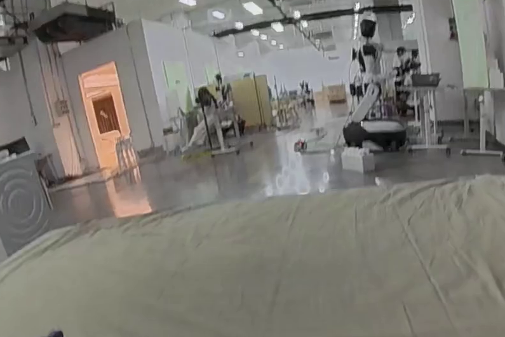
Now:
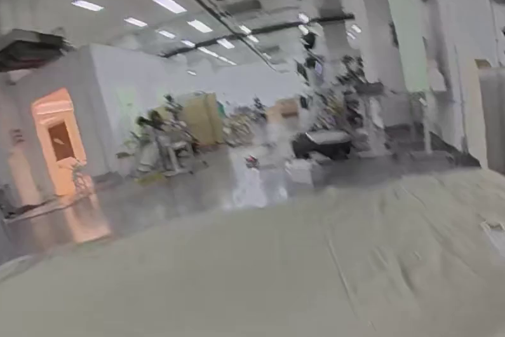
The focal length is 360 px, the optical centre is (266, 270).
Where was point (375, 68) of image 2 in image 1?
[429, 61]
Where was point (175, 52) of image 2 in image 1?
[225, 32]
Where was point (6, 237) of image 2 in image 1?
[46, 206]
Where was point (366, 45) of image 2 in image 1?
[422, 37]
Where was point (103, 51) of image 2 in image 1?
[154, 27]
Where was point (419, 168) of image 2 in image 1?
[475, 166]
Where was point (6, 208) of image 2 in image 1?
[47, 177]
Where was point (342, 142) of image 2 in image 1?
[395, 133]
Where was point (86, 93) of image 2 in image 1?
[134, 68]
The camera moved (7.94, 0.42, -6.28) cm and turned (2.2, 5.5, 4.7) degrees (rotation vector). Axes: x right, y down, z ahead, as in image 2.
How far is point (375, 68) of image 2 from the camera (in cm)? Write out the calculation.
In image 1: (429, 61)
Lens distortion: too large to triangulate
Depth ≈ 514.0 cm
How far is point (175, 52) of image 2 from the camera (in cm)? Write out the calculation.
In image 1: (225, 32)
Lens distortion: too large to triangulate
Depth ≈ 678.8 cm
